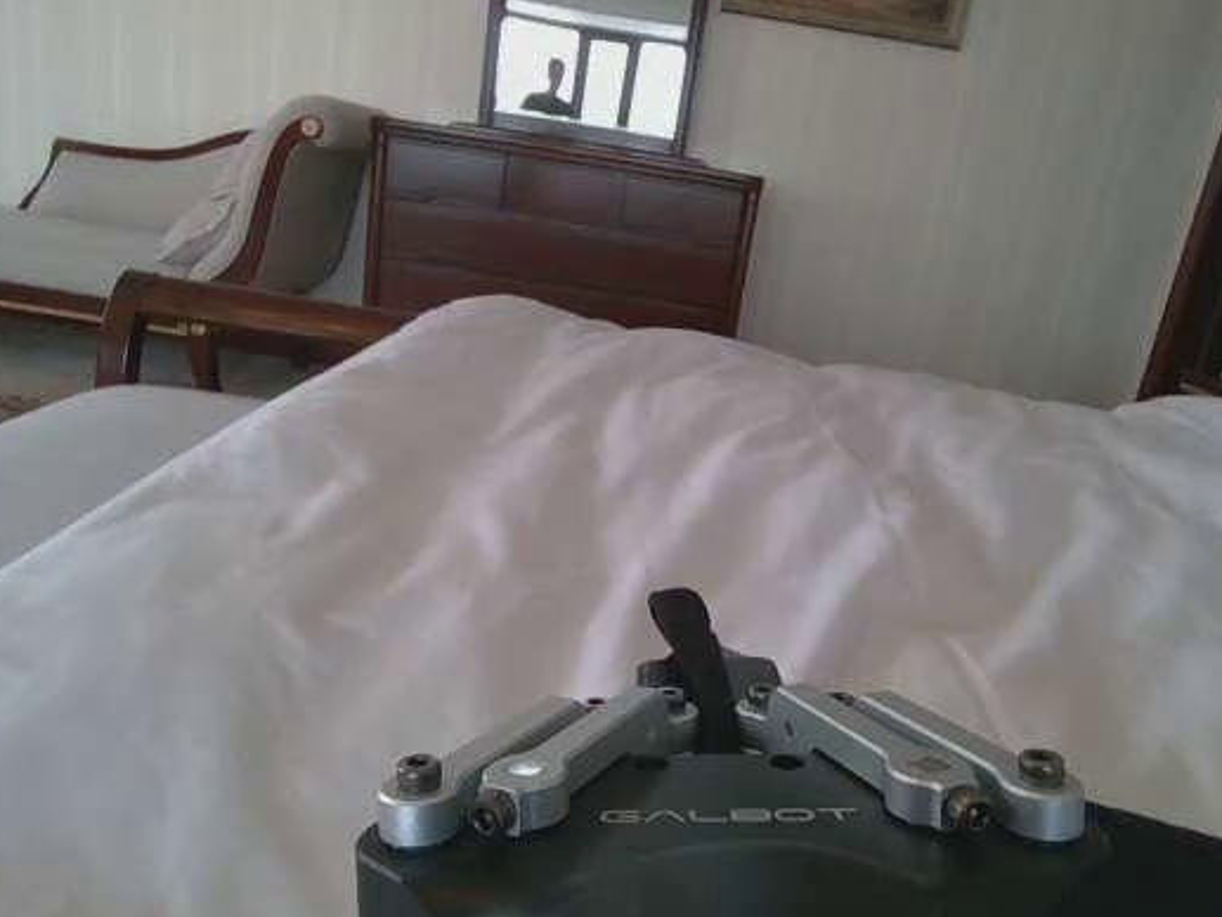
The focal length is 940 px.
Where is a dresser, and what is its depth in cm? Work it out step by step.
Location: (627, 237)
Edges: (370, 214), (748, 254)
Span in pixels = sqrt((748 - 370)^2 + (254 - 214)^2) = 380 px
Actual span: about 114.4 cm
Depth = focal length * actual span / span in pixels = 940 * 114.4 / 380 = 283.0 cm
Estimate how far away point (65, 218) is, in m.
3.050
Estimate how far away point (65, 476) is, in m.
0.971
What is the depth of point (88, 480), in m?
0.974
